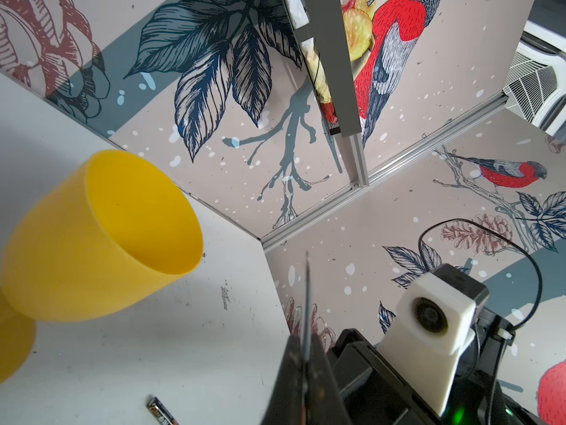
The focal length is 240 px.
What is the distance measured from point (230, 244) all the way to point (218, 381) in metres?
0.30

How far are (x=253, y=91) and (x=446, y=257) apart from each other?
0.65 metres

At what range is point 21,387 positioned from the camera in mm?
197

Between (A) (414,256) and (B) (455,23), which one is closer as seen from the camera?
(B) (455,23)

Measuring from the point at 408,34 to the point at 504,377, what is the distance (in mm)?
756

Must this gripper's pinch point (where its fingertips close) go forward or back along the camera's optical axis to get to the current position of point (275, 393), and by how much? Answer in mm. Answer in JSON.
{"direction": "back", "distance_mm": 28}

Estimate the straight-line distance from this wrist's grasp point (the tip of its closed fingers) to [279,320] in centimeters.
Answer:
60.9

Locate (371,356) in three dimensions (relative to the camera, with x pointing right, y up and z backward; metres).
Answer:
(0.064, -0.097, -0.169)

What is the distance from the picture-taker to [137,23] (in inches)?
13.81

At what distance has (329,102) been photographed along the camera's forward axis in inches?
14.09

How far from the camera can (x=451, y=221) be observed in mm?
671

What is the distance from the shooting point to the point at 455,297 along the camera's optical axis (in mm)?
127

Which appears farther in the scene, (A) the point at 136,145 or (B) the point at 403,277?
(B) the point at 403,277

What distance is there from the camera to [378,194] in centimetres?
80.2

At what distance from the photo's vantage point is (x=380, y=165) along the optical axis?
2.673 feet

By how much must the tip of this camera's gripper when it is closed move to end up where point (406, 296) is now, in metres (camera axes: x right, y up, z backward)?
(0.070, 0.001, -0.047)

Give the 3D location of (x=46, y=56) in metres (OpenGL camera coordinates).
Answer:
(-0.315, 0.196, -0.342)

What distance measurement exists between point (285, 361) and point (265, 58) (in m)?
0.48

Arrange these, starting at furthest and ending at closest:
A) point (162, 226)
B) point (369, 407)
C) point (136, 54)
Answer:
point (136, 54) > point (162, 226) > point (369, 407)

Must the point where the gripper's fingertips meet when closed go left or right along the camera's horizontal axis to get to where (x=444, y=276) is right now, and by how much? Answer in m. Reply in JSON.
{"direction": "right", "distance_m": 0.094}

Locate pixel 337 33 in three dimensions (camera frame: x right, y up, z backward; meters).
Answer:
(0.065, 0.198, -0.273)

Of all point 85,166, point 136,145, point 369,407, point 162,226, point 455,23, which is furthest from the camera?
point 455,23

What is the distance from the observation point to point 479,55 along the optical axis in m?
0.60

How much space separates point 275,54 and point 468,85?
0.62m

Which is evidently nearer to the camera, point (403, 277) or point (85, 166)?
point (85, 166)

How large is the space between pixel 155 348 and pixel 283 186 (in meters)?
0.51

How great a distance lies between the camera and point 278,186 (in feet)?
2.37
